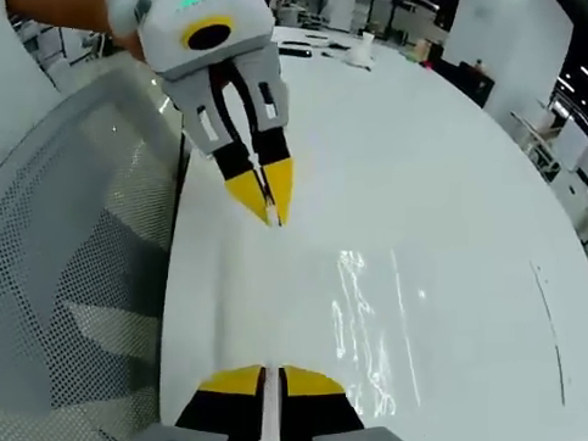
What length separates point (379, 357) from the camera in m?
0.202

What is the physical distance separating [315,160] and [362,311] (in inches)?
8.61

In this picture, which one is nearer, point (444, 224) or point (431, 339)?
point (431, 339)

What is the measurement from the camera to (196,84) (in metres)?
0.147

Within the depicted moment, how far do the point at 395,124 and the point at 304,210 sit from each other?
0.342m

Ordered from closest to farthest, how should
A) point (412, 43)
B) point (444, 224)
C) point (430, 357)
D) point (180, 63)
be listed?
point (180, 63) → point (430, 357) → point (444, 224) → point (412, 43)

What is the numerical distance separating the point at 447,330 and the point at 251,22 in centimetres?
31.8

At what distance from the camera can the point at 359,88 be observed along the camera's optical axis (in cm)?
60.3

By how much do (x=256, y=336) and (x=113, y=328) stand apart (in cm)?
12.9

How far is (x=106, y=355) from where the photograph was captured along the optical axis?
0.491 ft

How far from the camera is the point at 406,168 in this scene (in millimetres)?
392

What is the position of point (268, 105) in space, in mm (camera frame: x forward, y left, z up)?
(163, 16, 79)

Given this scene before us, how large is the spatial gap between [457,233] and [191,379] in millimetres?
374

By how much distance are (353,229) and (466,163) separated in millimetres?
389

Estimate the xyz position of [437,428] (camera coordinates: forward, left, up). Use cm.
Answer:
(15.8, -14.8, -19.4)

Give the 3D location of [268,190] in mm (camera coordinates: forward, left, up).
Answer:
(183, 18, 21)

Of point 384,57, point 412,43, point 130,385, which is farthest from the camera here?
point 412,43

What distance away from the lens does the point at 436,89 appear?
2.760ft

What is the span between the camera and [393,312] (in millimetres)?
233

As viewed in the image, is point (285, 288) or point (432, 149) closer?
point (285, 288)

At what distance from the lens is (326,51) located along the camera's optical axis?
2.714 feet

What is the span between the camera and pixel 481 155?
531 millimetres
